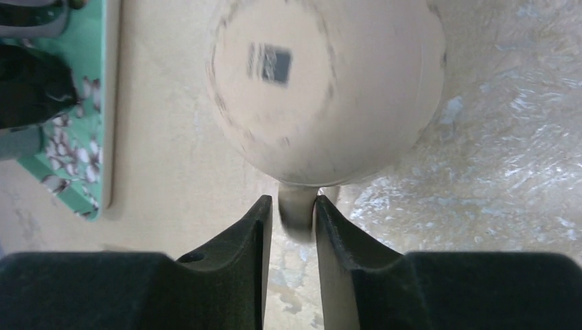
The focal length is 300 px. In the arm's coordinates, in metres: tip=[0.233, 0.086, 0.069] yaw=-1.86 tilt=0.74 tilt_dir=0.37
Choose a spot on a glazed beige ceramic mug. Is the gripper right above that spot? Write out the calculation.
Glazed beige ceramic mug: at (326, 67)
Where the gripper would land: (338, 166)
Offset right in the image: about 0.030 m, ignoring height (the point only appears left of the landing spot because of the viewpoint)
Offset up in the image: about 0.063 m
Image right, in the arm's axes = (cos(yaw), sin(yaw)) = (cos(-1.86), sin(-1.86)) = (-0.285, -0.958)
Image up, in the arm's axes = (-sin(yaw), cos(yaw)) = (0.958, -0.285)
Move = offset right * image right + offset up * image up = 0.030 * (-0.285, -0.958) + 0.063 * (0.958, -0.285) = (0.052, -0.047) m
Goal = tip + move = (0.233, 0.086) + (0.052, -0.047) = (0.285, 0.039) m
Length of the move = sqrt(0.052^2 + (-0.047)^2) = 0.070 m
Lined up (within 0.02 m)? 0.070 >= 0.02, so no
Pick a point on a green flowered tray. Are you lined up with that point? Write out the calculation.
Green flowered tray: at (71, 166)
Where the gripper would land: (338, 166)
Offset right in the image: about -0.338 m
Offset up in the image: about -0.049 m
Image right, in the arm's axes = (cos(yaw), sin(yaw)) = (cos(-1.86), sin(-1.86)) = (-0.285, -0.958)
Image up, in the arm's axes = (-sin(yaw), cos(yaw)) = (0.958, -0.285)
Move = offset right * image right + offset up * image up = -0.338 * (-0.285, -0.958) + (-0.049) * (0.958, -0.285) = (0.049, 0.338) m
Goal = tip + move = (0.233, 0.086) + (0.049, 0.338) = (0.282, 0.424) m
Length of the move = sqrt(0.049^2 + 0.338^2) = 0.342 m
Lined up (within 0.02 m)? 0.342 >= 0.02, so no
